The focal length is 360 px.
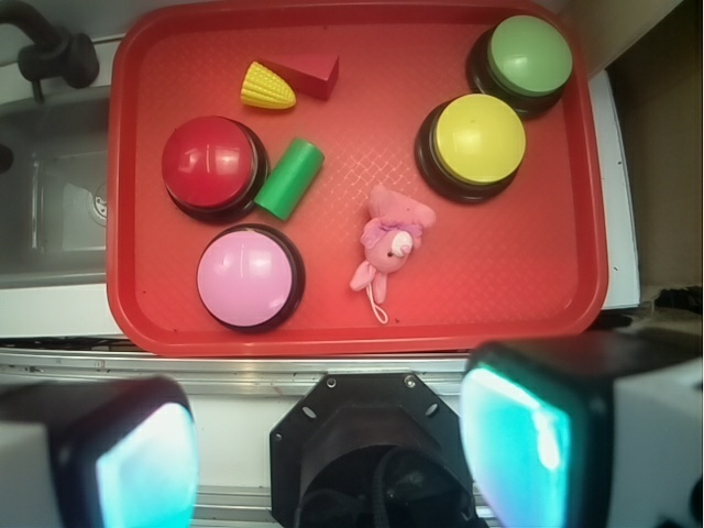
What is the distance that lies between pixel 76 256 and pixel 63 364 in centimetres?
9.3

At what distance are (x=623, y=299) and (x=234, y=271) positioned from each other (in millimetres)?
343

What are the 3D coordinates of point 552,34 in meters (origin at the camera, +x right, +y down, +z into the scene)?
(0.187, -0.201, 0.288)

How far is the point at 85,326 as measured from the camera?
0.30 meters

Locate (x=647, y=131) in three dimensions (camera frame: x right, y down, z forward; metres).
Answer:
(0.293, -0.129, 0.310)

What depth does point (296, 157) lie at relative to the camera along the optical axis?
28.4 centimetres

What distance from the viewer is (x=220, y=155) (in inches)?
10.85

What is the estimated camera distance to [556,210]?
0.31 m

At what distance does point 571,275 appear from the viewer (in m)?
0.31

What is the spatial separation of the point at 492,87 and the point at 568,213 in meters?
0.13

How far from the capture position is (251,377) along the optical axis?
0.29m

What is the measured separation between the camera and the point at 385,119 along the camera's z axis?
1.017ft

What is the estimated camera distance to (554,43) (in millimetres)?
288

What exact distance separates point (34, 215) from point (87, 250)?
66 millimetres

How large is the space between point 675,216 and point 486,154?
18.7 cm

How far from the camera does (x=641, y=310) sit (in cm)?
31.5

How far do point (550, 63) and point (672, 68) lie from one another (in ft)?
0.39

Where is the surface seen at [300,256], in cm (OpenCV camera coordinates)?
(-2.7, -1.0, 29.9)
